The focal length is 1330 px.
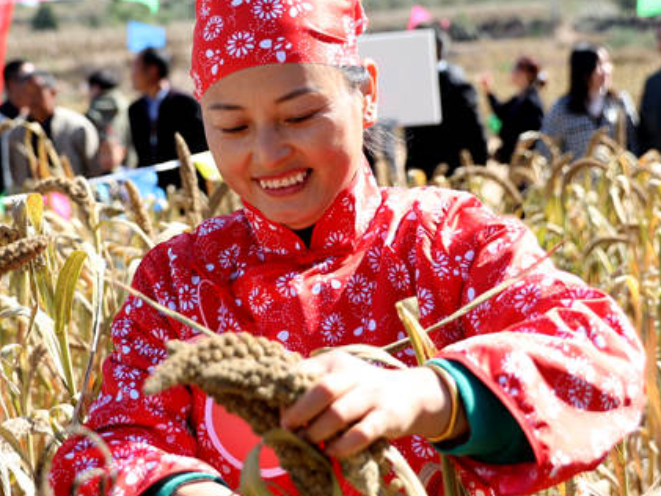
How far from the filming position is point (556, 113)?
5782mm

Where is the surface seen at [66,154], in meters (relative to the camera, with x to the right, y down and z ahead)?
(-0.99, -0.35, 5.01)

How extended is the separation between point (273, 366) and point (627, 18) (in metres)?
38.7

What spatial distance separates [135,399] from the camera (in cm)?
104

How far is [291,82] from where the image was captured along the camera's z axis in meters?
1.09

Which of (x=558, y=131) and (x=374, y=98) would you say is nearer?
(x=374, y=98)

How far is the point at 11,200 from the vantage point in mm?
2368

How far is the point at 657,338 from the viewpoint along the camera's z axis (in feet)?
7.03

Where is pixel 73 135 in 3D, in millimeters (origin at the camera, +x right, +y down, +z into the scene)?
(-978, -426, 5060)

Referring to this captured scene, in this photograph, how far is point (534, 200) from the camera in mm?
3603

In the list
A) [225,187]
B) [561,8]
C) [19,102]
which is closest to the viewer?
[225,187]

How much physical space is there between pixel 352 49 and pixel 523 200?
2417 millimetres

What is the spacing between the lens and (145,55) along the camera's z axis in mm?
5579

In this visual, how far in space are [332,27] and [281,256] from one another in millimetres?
207

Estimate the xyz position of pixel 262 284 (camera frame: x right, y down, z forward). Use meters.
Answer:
(-0.06, 0.03, 1.16)

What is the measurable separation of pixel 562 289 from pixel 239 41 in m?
0.34

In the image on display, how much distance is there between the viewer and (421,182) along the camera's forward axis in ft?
14.0

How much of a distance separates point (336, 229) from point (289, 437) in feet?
1.57

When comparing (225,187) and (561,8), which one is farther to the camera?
(561,8)

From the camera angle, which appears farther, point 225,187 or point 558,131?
point 558,131

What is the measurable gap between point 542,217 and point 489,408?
1999mm

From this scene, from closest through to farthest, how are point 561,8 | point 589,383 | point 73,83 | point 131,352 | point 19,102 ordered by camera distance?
point 589,383 → point 131,352 → point 19,102 → point 73,83 → point 561,8

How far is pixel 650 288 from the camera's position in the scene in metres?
2.43
